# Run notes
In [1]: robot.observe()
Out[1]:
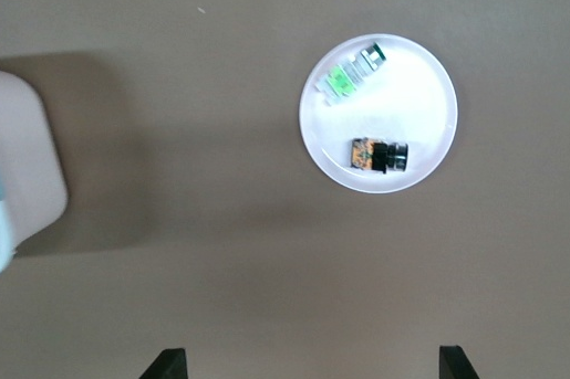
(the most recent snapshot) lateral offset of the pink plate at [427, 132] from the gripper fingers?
right 0.119 m
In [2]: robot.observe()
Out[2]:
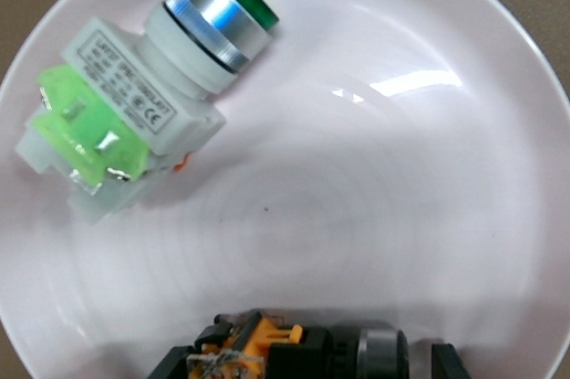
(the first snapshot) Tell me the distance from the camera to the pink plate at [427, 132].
0.519 m
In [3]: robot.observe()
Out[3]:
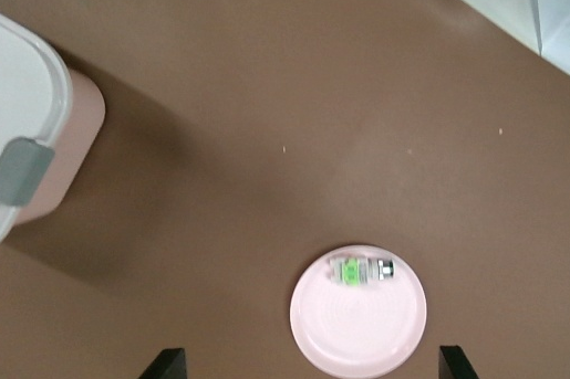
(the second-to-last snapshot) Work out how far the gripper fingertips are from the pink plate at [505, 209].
0.089 m
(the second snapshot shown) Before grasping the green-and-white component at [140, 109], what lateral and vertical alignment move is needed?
left 0.042 m; up 0.089 m
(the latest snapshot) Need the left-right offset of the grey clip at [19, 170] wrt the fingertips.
left 0.287 m
